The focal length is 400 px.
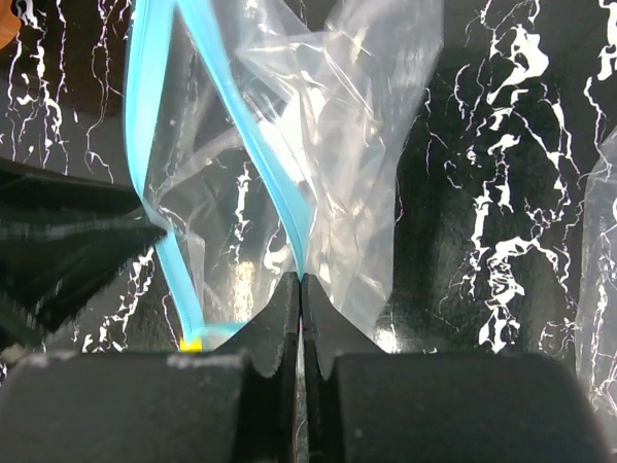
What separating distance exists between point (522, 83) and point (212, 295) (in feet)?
0.969

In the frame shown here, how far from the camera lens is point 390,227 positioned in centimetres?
31.6

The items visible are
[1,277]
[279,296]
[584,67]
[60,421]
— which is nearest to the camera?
[60,421]

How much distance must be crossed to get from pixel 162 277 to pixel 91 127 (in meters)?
0.156

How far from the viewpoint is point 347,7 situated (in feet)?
1.037

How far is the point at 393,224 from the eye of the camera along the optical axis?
0.316 metres

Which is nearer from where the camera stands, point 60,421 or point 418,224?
point 60,421

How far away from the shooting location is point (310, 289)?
124mm

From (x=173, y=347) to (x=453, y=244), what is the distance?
0.257m

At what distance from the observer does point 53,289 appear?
0.632 ft

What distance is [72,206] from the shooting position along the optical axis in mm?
218

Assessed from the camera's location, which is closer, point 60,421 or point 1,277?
point 60,421

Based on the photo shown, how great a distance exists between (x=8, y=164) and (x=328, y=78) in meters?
0.223

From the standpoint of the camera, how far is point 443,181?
0.307m

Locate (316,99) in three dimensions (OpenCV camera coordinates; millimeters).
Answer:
(7, -106, 322)

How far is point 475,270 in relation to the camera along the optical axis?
305mm

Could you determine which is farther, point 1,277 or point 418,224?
point 418,224

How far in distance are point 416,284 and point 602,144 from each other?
163mm

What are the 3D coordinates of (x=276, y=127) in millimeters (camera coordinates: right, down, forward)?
(-26, -86, 331)

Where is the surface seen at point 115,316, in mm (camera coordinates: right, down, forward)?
(-180, 80, 374)

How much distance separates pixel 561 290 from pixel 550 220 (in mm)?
52

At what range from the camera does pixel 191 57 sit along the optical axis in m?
0.348

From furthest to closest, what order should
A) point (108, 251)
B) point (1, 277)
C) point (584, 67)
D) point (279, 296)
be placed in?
point (584, 67) → point (108, 251) → point (1, 277) → point (279, 296)
